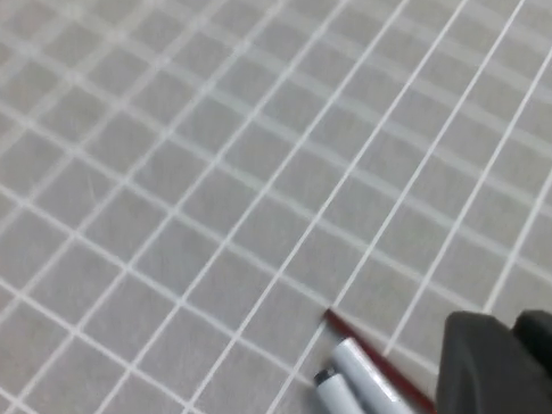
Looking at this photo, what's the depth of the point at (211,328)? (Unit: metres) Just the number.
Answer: 0.389
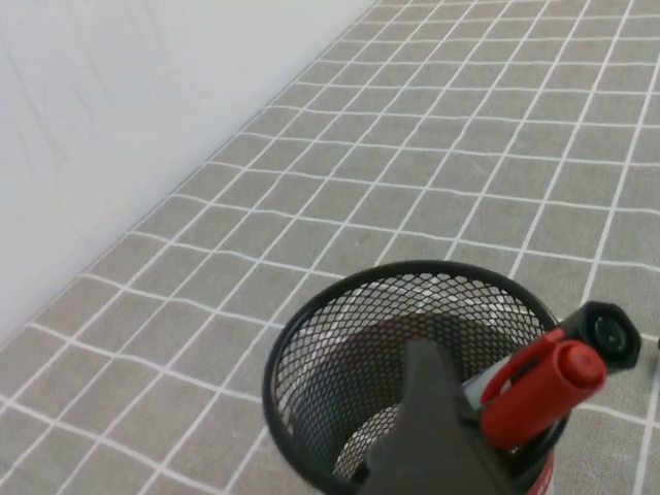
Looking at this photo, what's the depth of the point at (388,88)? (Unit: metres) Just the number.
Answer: 0.548
